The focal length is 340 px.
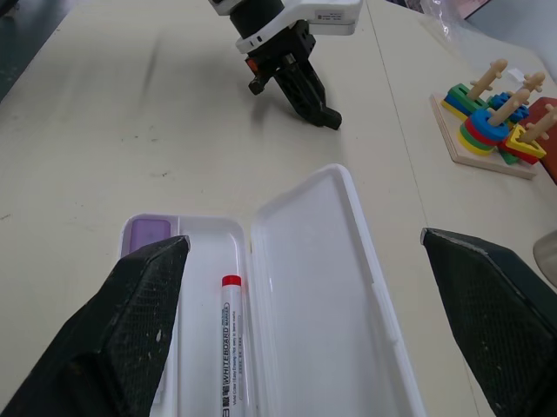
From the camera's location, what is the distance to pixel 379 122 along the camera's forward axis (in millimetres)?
410

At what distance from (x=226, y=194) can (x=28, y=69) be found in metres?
0.20

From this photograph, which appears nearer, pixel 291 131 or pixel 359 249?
pixel 359 249

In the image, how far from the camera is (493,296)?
0.07 metres

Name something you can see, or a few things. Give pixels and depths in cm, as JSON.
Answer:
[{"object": "purple marker", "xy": [146, 233], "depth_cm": 22.8}, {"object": "red marker", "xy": [231, 347], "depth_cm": 20.8}]

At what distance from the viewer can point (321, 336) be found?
0.18 metres

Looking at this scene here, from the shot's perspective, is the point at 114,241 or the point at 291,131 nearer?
the point at 114,241

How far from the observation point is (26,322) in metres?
0.19

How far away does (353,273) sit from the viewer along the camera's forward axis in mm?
174

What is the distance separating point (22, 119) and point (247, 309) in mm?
227

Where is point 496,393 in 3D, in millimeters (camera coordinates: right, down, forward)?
(45, 38, 70)

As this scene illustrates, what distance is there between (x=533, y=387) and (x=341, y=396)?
118 millimetres

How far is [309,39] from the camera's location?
0.32 metres

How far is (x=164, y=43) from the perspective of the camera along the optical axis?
362 millimetres

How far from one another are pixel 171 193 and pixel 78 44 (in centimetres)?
19.2

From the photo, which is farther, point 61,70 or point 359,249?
point 61,70

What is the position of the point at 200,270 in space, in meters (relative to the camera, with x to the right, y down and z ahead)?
(-0.052, 0.043, 0.239)

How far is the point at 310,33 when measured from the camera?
0.31 metres
